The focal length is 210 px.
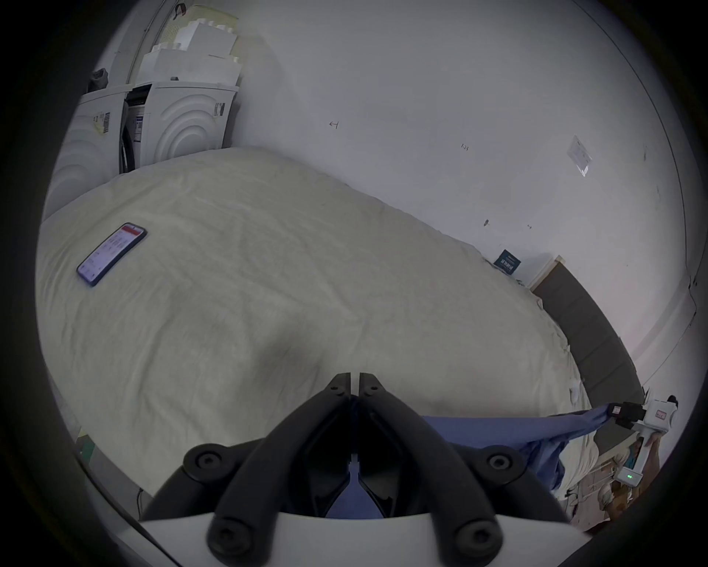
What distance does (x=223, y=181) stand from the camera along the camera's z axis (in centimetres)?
49.6

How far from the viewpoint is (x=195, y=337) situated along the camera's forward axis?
209 mm

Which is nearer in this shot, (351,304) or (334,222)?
(351,304)

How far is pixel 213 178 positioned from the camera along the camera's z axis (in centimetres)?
48.8

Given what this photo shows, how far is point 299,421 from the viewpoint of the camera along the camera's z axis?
6.5 cm

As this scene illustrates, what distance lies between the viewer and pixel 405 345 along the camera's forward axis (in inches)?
13.56

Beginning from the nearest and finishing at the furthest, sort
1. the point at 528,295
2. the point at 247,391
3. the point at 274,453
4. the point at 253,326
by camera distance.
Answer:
1. the point at 274,453
2. the point at 247,391
3. the point at 253,326
4. the point at 528,295

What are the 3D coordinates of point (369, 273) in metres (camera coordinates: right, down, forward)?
(0.032, -0.023, 0.451)

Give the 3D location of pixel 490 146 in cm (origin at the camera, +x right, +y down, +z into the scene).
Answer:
(68.7, -69.9, 76.3)

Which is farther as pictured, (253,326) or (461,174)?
(461,174)

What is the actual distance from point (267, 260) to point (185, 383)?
246 millimetres

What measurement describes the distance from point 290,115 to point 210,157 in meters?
0.527

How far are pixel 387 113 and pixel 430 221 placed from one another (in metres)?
0.623

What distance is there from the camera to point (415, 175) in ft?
3.117

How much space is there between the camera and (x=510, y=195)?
34.60 inches

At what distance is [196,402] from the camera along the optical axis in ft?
0.522

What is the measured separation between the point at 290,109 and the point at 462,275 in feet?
3.835

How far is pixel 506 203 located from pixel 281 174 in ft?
3.755

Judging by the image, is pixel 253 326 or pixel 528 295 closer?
pixel 253 326

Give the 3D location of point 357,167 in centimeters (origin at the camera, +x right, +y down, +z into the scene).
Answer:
(1.4, -60.6, 98.0)

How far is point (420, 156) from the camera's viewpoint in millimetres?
888

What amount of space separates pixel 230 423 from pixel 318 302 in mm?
221

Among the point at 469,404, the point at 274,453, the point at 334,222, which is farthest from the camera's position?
the point at 334,222
